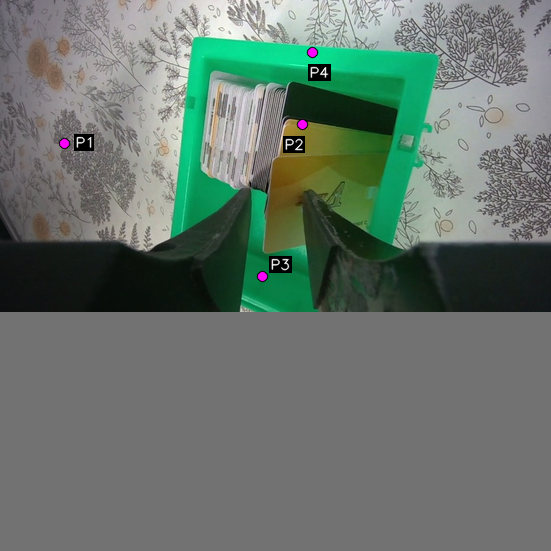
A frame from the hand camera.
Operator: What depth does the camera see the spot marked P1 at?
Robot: Roughly 33.7 centimetres
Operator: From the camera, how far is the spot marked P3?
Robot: Roughly 21.3 centimetres
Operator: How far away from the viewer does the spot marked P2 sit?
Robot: Roughly 13.6 centimetres
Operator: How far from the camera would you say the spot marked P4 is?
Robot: Roughly 12.4 centimetres
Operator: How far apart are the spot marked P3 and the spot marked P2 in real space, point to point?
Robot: Roughly 13.3 centimetres
